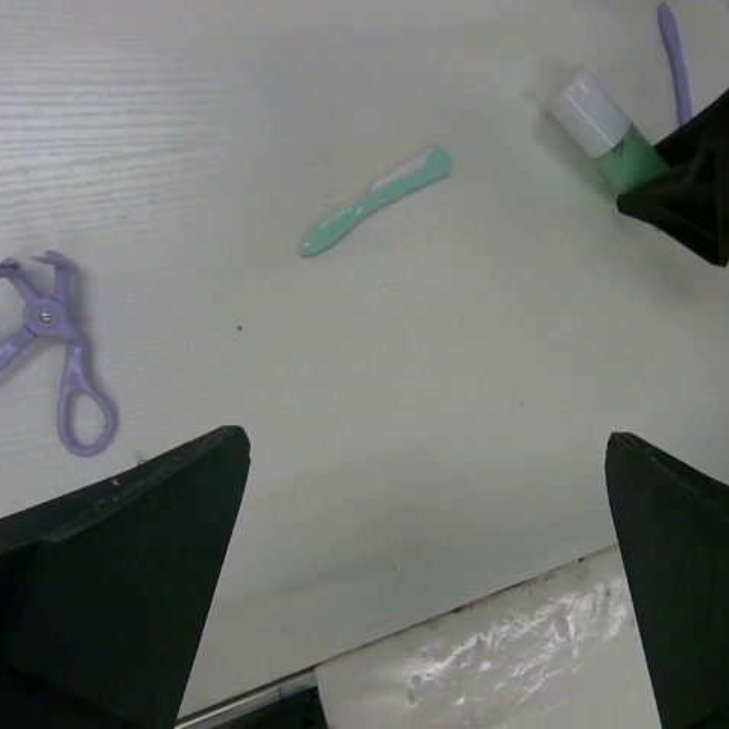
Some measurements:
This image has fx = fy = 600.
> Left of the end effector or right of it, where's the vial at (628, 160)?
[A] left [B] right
[B]
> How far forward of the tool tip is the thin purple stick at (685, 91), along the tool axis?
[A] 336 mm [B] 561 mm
[A]
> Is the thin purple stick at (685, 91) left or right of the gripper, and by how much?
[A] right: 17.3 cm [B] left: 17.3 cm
[A]
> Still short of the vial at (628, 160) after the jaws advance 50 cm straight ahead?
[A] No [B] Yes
[A]
